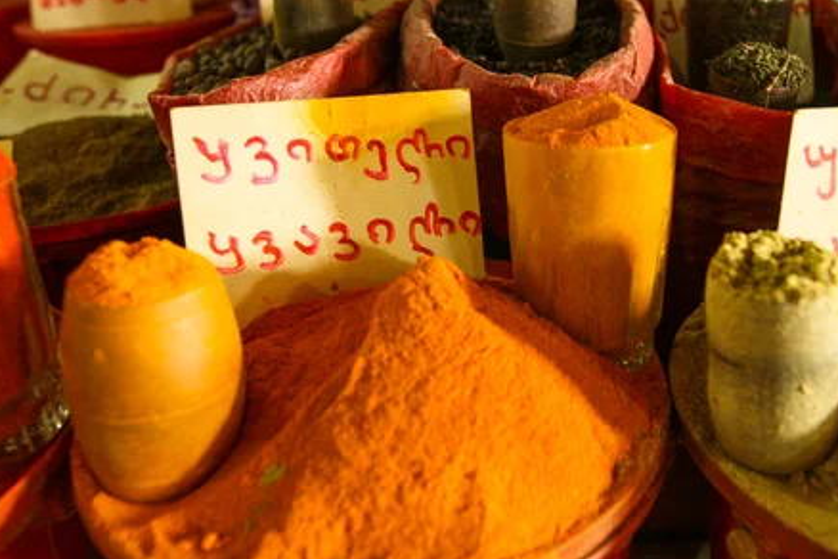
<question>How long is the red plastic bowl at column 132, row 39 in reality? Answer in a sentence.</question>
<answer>In the real world, the longest dimension of the red plastic bowl at column 132, row 39 is about 17.0 centimetres.</answer>
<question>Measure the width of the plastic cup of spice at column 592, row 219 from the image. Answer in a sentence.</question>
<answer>Measured across, the plastic cup of spice at column 592, row 219 comes to 7.7 centimetres.</answer>
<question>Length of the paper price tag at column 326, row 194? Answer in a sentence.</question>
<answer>Physically, the paper price tag at column 326, row 194 is about 15.1 centimetres in length.</answer>
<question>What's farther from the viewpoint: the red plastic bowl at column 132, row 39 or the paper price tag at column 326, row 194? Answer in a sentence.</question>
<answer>Between the red plastic bowl at column 132, row 39 and the paper price tag at column 326, row 194, the one lying at greater depth is the red plastic bowl.</answer>
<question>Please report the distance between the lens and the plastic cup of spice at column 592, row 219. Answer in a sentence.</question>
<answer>From the lens, the plastic cup of spice at column 592, row 219 is about 54.7 centimetres away.</answer>
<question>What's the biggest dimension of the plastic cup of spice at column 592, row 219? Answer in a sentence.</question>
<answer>Measured end to end, the plastic cup of spice at column 592, row 219 is approximately 12.1 centimetres.</answer>
